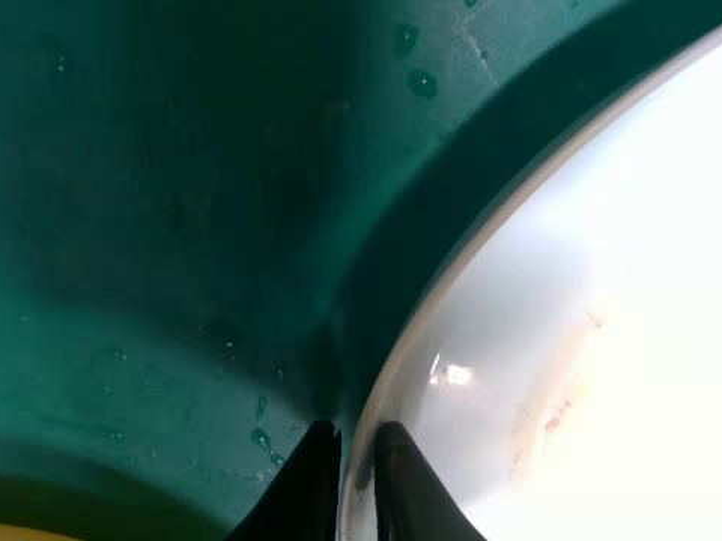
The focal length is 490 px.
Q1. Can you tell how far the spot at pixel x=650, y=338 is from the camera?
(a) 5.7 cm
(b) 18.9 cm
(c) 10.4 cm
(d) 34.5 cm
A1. c

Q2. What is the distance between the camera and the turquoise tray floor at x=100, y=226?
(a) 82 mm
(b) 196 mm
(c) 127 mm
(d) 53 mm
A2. a

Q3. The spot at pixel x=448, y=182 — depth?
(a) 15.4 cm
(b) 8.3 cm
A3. b

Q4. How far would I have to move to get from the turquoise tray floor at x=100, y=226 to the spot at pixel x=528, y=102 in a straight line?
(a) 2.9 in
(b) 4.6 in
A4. a

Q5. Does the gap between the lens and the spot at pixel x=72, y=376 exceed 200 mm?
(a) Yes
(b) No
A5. b

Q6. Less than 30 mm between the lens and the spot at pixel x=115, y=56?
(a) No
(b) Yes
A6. a

